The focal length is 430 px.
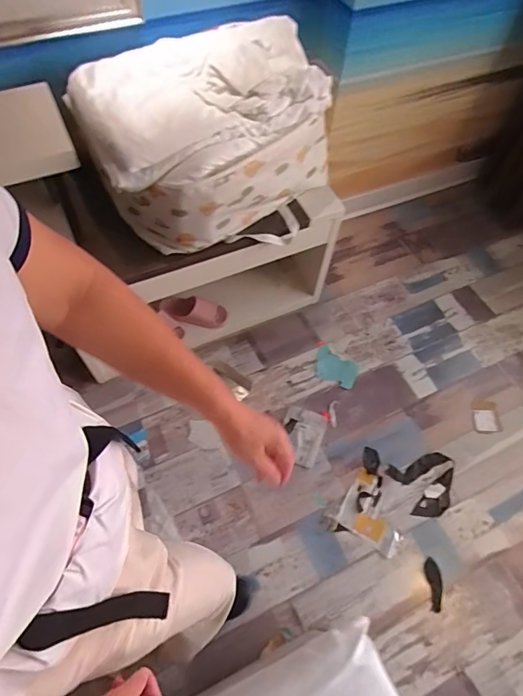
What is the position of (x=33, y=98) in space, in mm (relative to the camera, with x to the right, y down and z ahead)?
(-584, -639, 1112)

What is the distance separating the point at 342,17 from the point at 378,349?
108.2 centimetres

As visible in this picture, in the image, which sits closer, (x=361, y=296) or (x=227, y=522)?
(x=227, y=522)

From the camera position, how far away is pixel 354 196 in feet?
6.32

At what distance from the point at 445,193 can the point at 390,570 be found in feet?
5.38

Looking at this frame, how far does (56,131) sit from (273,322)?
3.073ft

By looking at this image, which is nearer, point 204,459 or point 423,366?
point 204,459

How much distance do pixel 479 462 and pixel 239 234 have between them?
106.3 cm

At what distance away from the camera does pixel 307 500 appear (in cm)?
135.9

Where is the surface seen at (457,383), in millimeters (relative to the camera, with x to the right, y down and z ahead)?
(723, 129, 1602)

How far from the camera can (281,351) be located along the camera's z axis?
1.63 m

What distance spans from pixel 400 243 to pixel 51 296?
1785 mm

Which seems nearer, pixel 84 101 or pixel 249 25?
pixel 84 101

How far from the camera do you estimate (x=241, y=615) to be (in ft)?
3.95

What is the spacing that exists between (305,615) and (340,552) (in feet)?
0.64

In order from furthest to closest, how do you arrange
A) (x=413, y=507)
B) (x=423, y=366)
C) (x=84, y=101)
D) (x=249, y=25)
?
(x=423, y=366) → (x=413, y=507) → (x=249, y=25) → (x=84, y=101)

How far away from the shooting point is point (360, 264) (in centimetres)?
189.4

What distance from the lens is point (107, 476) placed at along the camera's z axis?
0.42 m

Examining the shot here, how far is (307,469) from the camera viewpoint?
1.41 metres

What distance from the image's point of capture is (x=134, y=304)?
46.9 cm

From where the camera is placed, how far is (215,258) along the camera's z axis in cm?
126.5

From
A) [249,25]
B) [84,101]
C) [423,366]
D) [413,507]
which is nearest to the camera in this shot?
[84,101]

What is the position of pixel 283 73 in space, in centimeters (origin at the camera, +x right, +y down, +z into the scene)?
(5.6, -69.1, 109.5)
